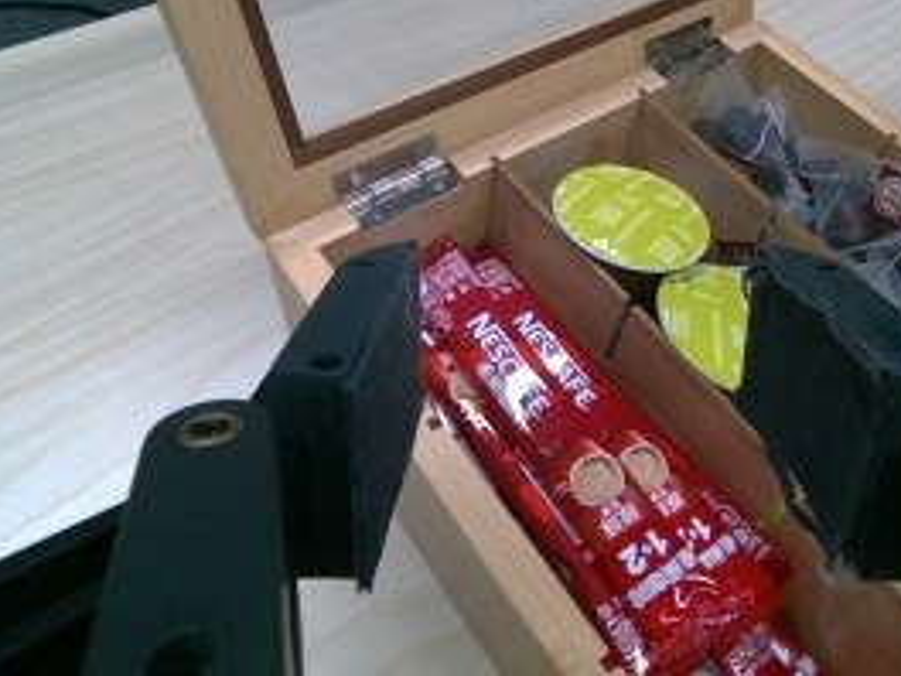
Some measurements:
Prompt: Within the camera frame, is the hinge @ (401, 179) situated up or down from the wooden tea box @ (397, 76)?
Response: down

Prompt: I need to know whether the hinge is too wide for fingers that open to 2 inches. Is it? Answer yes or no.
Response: no

